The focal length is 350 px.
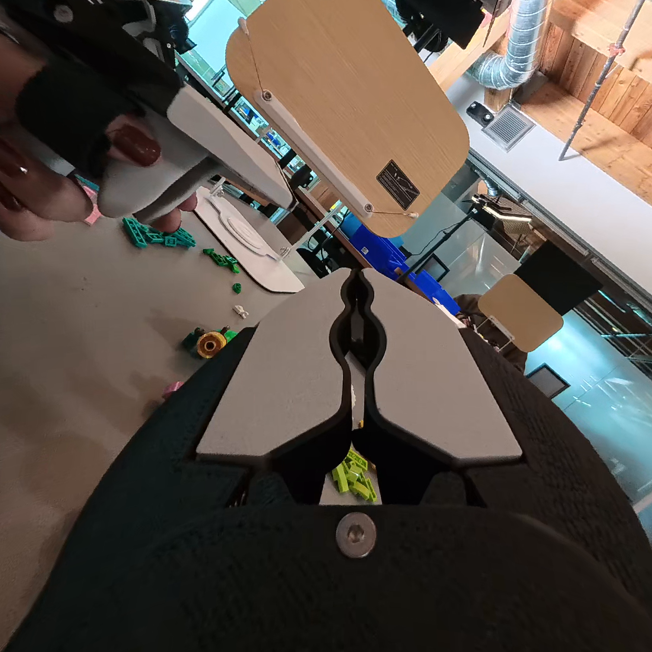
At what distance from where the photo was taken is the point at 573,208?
10.770ft

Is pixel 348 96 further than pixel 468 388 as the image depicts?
Yes

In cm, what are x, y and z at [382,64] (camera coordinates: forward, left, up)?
(45.3, -8.1, 37.2)

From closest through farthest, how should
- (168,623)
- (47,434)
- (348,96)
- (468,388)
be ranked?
(168,623) → (468,388) → (47,434) → (348,96)

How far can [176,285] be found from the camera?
11.48 inches

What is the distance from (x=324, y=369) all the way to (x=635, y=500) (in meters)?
4.430

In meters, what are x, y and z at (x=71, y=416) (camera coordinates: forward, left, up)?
(0.158, 0.102, -0.035)

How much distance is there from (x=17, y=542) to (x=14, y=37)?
0.165 meters

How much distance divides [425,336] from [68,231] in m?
0.250

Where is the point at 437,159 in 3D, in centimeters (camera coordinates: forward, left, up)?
(51.3, -17.8, 26.5)

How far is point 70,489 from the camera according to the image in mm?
140

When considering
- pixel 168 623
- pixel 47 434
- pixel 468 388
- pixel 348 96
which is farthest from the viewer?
pixel 348 96

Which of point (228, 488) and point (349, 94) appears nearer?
point (228, 488)

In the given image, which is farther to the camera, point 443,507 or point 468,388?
point 468,388

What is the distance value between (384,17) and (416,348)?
0.560 metres

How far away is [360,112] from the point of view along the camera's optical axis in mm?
462

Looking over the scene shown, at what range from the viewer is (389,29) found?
0.443m

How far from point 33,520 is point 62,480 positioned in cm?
1.5

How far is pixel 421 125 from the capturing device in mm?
492

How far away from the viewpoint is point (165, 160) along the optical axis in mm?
141

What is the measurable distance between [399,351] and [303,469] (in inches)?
1.39

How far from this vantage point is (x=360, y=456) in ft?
1.037

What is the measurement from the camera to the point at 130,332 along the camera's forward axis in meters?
0.217
